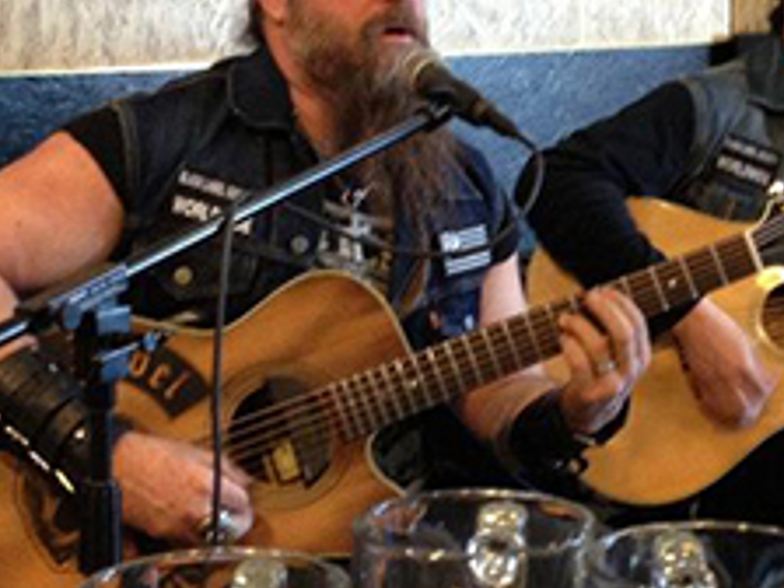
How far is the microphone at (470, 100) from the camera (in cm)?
176.5
